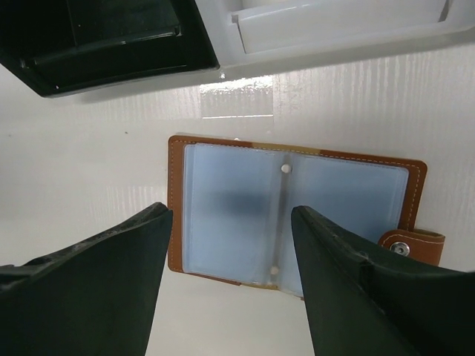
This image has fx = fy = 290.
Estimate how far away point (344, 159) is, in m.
0.18
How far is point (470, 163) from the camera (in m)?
0.17
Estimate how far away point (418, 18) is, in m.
0.13
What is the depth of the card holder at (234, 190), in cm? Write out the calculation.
Actual size ≈ 10.1 cm
Opposite edges: (282, 290), (299, 146)
Apparent size = √((299 − 282)² + (290 − 146)²) = 145 px
Distance = focal length × actual size ÷ apparent size = 290 × 10.1 ÷ 145 = 20.2 cm
